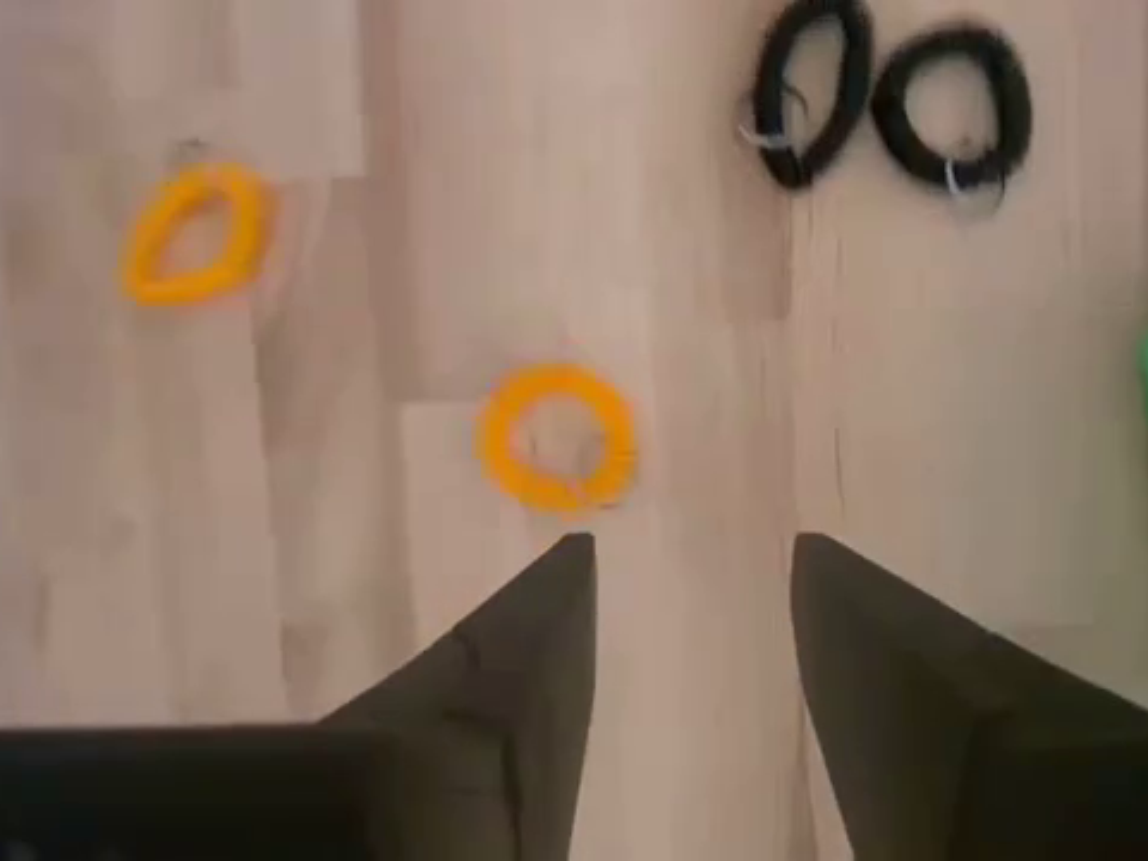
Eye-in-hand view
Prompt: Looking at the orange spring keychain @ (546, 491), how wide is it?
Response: 0.053 m.

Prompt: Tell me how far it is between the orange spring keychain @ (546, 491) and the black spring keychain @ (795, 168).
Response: 0.132 m.

